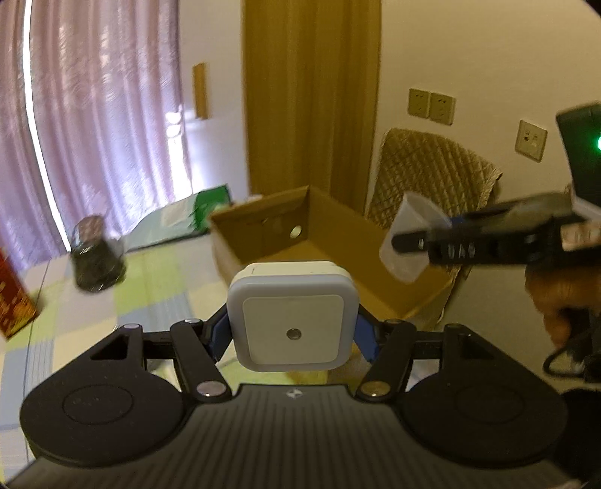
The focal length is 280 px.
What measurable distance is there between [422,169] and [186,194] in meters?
1.229

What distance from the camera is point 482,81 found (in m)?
0.542

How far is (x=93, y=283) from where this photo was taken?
45.0 centimetres

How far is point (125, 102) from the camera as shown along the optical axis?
3.520 feet

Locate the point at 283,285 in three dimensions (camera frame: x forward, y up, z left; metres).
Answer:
(0.116, -0.019, 0.005)

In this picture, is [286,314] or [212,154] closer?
[286,314]

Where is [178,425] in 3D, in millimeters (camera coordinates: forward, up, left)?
(46, -39, 24)

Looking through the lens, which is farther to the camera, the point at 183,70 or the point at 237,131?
the point at 183,70

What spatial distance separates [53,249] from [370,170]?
5.445 ft

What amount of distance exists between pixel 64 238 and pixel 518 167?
1957mm

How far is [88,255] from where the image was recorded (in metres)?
0.437

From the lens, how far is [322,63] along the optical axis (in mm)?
701

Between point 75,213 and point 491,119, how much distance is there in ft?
5.950

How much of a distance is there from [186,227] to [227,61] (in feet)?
1.592

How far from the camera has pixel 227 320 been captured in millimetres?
121

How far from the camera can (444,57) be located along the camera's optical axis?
603 millimetres

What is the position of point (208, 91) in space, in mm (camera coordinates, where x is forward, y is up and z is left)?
(855, 524, 302)

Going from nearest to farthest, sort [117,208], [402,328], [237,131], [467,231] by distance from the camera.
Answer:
[402,328] < [467,231] < [237,131] < [117,208]

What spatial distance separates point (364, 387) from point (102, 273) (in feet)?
1.854

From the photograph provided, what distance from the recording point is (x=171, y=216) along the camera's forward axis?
2.020 ft

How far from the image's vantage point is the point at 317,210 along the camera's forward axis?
0.541 metres

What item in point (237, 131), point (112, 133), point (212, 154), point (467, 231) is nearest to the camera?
point (467, 231)

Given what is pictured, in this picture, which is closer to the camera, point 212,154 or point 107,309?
point 107,309
